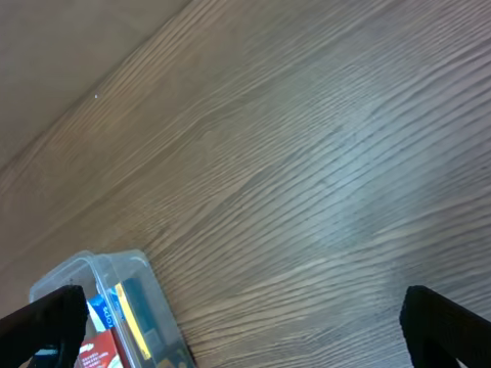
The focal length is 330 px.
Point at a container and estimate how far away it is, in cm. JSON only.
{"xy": [112, 275], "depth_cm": 41.5}
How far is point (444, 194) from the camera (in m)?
0.320
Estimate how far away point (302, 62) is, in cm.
38.1
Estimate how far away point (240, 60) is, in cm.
41.3
